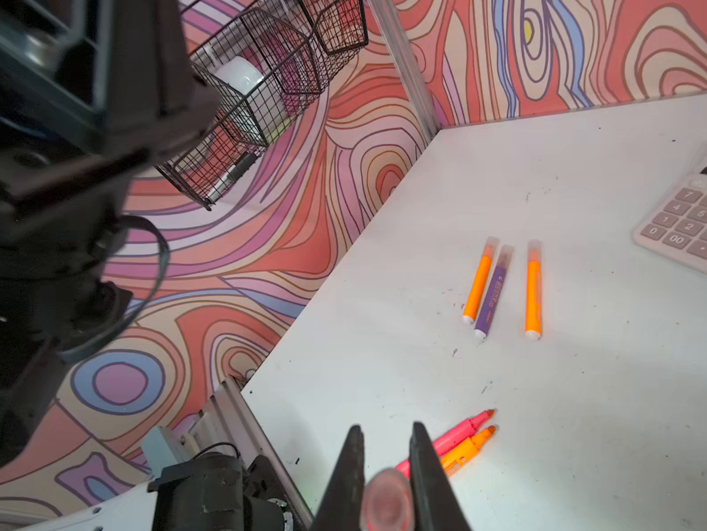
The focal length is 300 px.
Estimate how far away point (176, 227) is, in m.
0.49
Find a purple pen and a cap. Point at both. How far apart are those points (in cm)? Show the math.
Purple pen: at (497, 281), depth ≈ 39.3 cm
Cap: at (386, 498), depth ≈ 6.6 cm
Offset in the image plane ≈ 15.2 cm
Depth offset = 39.3 - 6.6 = 32.7 cm
Distance = √(offset in the image plane² + depth offset²) = √(15.2² + 32.7²) = 36.1 cm
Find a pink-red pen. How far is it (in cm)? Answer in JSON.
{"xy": [449, 440], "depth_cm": 30.7}
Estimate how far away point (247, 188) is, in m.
0.55
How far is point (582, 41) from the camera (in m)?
0.49
